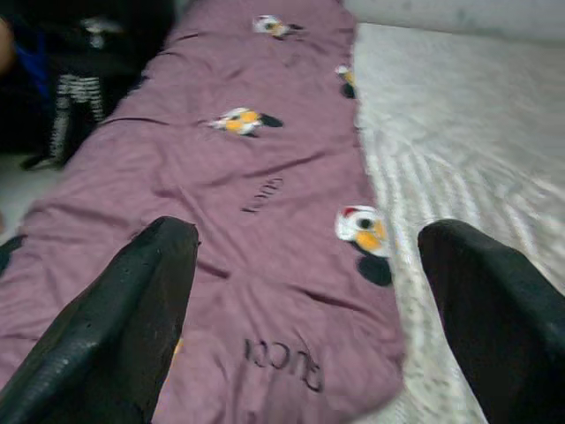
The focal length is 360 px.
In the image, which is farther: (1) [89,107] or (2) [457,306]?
(1) [89,107]

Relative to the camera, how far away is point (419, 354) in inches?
15.82

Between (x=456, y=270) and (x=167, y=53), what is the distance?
36.89 inches

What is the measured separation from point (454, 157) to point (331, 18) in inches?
23.32

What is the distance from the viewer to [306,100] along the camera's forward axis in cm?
74.3

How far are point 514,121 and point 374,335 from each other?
2.211ft

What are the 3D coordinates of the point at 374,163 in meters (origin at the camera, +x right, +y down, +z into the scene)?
(0.160, -0.080, 0.647)

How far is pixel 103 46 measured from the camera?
3.312 feet

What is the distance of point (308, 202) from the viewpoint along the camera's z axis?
0.527 metres

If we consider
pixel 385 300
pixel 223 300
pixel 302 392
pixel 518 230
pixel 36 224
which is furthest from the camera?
pixel 518 230

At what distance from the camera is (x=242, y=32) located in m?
0.948

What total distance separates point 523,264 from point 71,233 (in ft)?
1.651

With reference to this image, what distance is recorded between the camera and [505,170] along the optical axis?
665 millimetres

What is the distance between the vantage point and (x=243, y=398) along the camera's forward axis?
28.7 centimetres

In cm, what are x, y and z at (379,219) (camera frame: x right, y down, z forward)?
(13.8, 1.6, 53.1)

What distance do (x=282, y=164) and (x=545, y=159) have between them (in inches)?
20.66

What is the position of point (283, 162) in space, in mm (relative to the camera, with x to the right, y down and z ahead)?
(-3, -74, 583)

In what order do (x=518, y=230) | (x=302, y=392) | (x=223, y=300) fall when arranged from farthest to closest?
(x=518, y=230), (x=223, y=300), (x=302, y=392)

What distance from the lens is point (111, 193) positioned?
0.510 metres

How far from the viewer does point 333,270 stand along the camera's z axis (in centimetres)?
44.0

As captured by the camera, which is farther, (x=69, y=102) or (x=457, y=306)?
(x=69, y=102)

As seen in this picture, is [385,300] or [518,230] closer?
[385,300]

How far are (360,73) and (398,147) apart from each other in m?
0.318
